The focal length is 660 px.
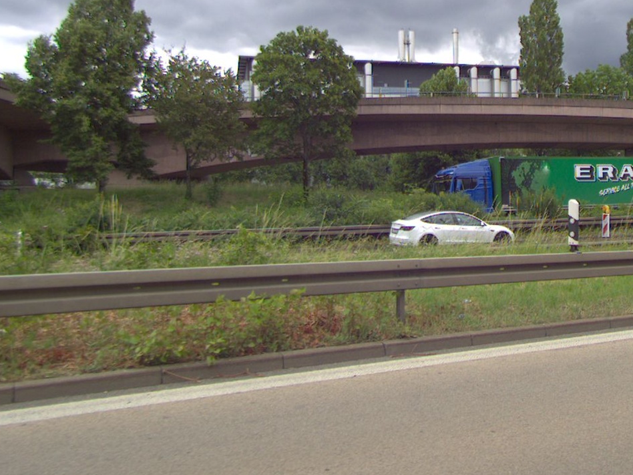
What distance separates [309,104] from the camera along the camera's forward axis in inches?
1878

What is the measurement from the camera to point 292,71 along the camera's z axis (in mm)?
40757

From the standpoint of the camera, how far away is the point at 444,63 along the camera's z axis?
210ft

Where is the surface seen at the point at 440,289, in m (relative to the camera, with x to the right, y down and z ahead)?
(1.67, 0.67, 8.72)

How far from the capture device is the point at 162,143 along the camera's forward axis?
59.5 meters

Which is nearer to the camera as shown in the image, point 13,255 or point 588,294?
point 588,294

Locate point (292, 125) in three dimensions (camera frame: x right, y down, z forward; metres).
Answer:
(-1.48, -6.97, 42.50)

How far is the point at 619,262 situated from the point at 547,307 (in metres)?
1.55

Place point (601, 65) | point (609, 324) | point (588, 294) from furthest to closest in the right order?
point (601, 65) > point (588, 294) > point (609, 324)

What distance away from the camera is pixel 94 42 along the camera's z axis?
1568 inches

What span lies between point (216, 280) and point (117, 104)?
3710cm

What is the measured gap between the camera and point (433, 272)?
7.04 m

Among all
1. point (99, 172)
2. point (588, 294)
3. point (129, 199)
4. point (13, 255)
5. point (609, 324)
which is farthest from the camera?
point (129, 199)

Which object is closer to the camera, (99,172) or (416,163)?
(99,172)

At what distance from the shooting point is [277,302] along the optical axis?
6272 millimetres

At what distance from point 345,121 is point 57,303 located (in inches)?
1484

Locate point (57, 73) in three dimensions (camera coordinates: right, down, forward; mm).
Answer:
(-14264, -8822, 38242)

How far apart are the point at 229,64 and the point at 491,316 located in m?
38.5

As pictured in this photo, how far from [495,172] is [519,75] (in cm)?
3362

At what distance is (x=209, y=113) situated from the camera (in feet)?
137

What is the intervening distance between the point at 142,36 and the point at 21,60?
22.4 ft

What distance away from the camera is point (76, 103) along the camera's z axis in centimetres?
3849

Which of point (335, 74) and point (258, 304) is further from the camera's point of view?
point (335, 74)
